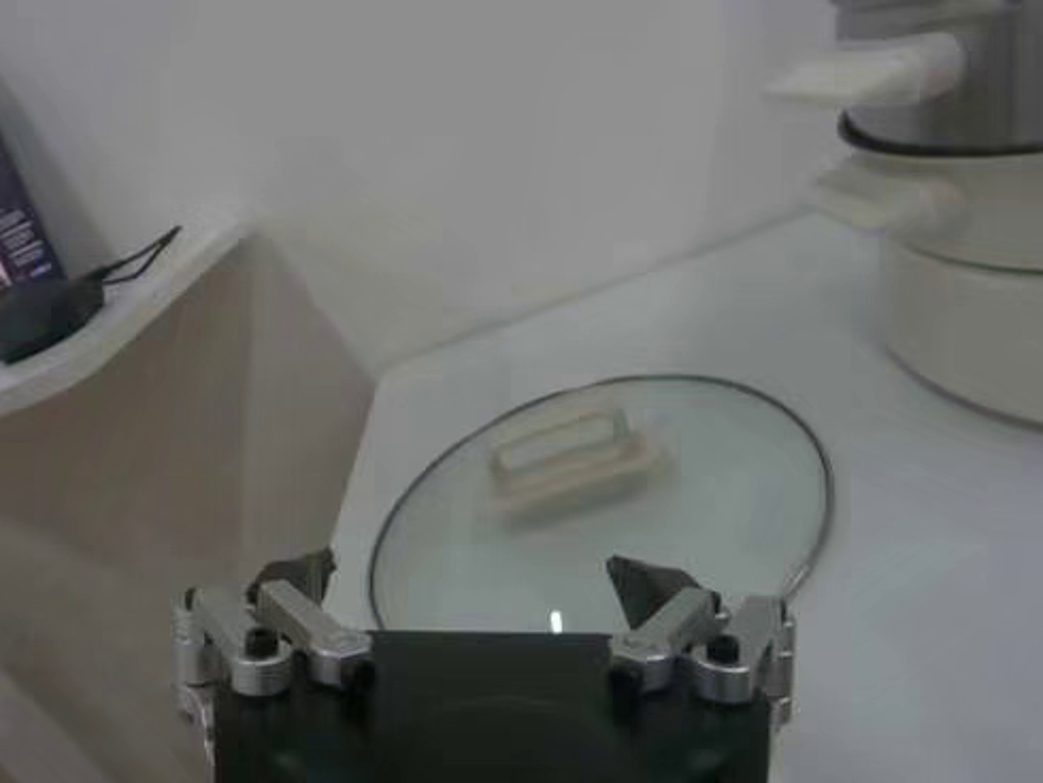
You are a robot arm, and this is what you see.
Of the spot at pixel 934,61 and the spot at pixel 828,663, the spot at pixel 934,61 is higher.
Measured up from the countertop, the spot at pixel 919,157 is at 15 cm.
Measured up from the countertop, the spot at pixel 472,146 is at 17 cm.
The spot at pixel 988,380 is 3 cm above the countertop.
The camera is 28 cm above the countertop.
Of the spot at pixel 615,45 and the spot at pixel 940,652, the spot at pixel 615,45 is higher.
